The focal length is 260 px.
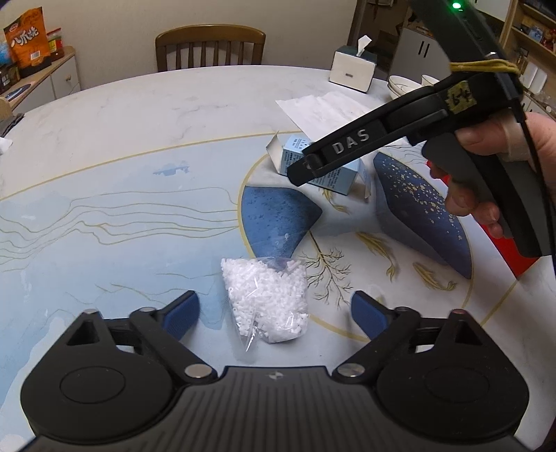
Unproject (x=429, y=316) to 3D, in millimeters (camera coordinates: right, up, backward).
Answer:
(121, -67, -172)

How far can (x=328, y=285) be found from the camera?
0.181 metres

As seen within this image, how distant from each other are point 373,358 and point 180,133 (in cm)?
29.8

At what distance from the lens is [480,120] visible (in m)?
0.099

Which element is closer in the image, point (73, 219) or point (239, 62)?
point (73, 219)

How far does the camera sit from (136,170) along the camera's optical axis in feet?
0.761

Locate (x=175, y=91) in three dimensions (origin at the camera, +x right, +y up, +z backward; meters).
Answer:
(-0.163, 0.229, -0.360)

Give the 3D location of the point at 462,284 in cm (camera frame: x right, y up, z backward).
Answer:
(17.5, -5.0, -19.5)

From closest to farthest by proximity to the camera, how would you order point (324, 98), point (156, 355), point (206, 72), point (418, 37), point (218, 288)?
point (156, 355), point (218, 288), point (324, 98), point (206, 72), point (418, 37)

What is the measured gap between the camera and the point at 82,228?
180 mm

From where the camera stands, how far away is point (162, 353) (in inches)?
2.57

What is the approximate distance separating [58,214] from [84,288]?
0.096m

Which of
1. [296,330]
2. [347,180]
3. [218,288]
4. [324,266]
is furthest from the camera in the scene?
[347,180]

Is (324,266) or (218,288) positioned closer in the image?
(218,288)

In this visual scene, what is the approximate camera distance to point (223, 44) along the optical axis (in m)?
0.884

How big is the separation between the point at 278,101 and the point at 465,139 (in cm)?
31.1

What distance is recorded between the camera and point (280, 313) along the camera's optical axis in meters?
0.144

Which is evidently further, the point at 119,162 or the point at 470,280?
the point at 119,162

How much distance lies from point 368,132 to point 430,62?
2442 mm

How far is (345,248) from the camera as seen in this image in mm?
204

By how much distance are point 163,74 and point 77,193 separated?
1.134 feet

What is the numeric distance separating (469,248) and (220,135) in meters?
0.311

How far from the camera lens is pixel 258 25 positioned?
0.885 m
